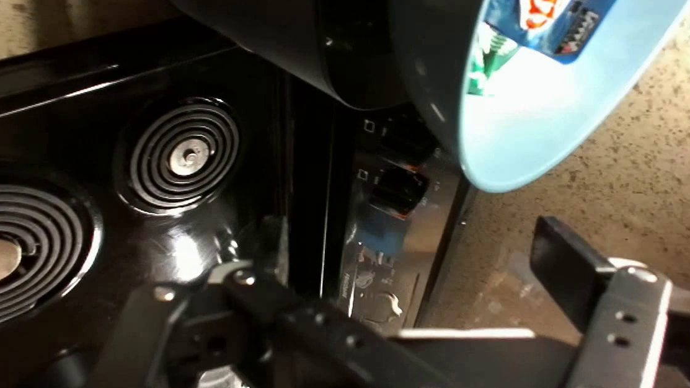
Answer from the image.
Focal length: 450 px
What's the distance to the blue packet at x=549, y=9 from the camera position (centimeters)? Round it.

roughly 25 cm

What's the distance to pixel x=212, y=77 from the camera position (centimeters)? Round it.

roughly 54 cm

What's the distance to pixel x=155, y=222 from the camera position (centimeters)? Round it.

roughly 60 cm

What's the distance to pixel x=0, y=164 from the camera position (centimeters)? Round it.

roughly 42 cm

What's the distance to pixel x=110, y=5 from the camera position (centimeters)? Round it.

roughly 47 cm

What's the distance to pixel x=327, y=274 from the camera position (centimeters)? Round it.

roughly 81 cm

